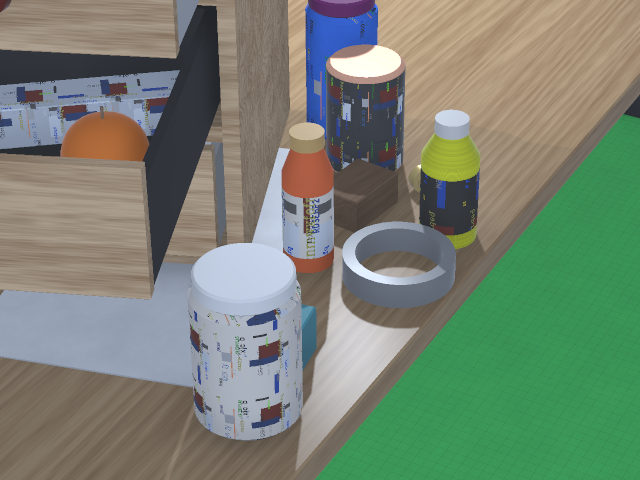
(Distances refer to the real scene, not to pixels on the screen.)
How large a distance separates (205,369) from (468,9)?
2.596 ft

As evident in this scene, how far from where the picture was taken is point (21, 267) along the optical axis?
1.183 metres

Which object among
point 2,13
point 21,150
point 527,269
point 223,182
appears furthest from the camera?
point 527,269

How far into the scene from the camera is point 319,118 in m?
1.641

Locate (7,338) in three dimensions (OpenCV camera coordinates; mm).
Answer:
(-258, 81, 1384)

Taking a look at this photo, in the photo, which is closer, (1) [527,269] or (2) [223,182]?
(2) [223,182]

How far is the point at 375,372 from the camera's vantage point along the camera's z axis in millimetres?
1345

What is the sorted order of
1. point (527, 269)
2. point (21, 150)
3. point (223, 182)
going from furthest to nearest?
1. point (527, 269)
2. point (223, 182)
3. point (21, 150)

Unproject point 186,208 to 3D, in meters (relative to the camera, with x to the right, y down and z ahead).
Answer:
(-0.114, -0.027, 1.428)

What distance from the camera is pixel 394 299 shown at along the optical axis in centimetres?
141.4

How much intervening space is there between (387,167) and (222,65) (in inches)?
10.87

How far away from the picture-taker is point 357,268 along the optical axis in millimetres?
1426

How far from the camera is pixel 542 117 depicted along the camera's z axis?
169.2 centimetres

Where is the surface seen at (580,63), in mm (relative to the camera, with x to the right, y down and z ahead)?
(278, -189, 1789)

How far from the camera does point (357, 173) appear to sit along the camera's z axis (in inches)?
60.57

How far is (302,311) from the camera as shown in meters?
1.341

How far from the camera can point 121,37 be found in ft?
3.993

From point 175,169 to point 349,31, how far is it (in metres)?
0.382

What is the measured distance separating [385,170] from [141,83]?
0.897ft

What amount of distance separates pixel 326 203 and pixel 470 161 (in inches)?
5.20

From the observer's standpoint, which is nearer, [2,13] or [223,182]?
[2,13]

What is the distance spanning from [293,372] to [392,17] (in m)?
0.728

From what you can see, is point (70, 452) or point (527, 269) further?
point (527, 269)
